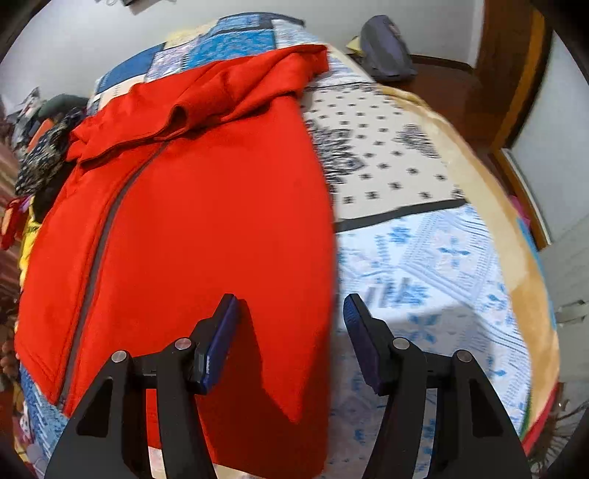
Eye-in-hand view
Input: Between point 317,419 and point 211,167, which is nearer the lens? Tell me briefly.
Output: point 317,419
Input: Are the camera and point 96,231 less than 8 cm apart?
Output: No
Input: point 413,348 or point 412,337 nearer to camera
Tell me briefly.
Output: Pretty sure it's point 413,348.
Input: What's the z-distance of point 402,200 from the camera? Tell me briefly.
Output: Its depth is about 13.1 cm.
Input: Tell me the distance between the camera and point 124,353. Tell me briefly.
Output: 6.0 cm or so.
Input: how far apart point 413,348 and point 402,200
Tell me briefly.
Output: That's roughly 9.7 cm.
Input: Point 96,231 from point 412,337, distance? Tell me briefly.
Output: Roughly 22.6 cm in a straight line.
